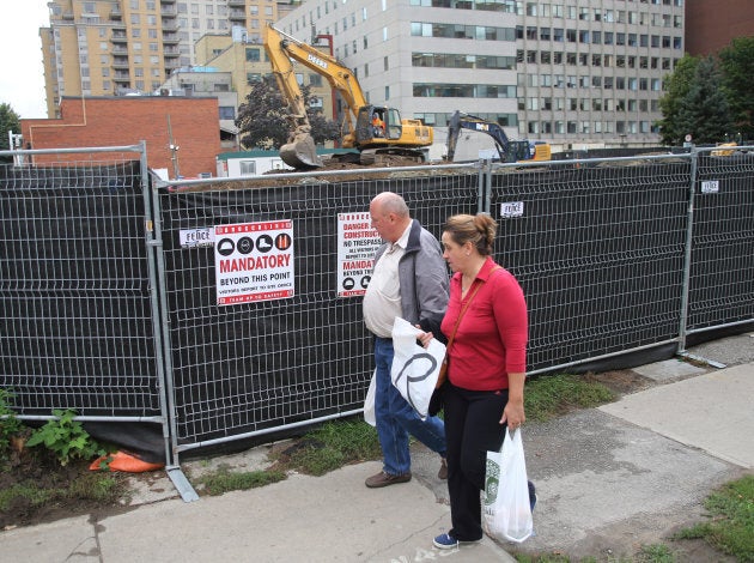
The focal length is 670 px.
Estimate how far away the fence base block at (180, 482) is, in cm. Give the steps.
Edges: (170, 466), (192, 502)
Physical size ~ 27.8 cm
Size in pixels = sqrt((192 - 170)**2 + (502 - 466)**2) = 42 px
Distance from the camera = focal length * physical size / size in pixels = 670 * 27.8 / 42 = 443.5 cm
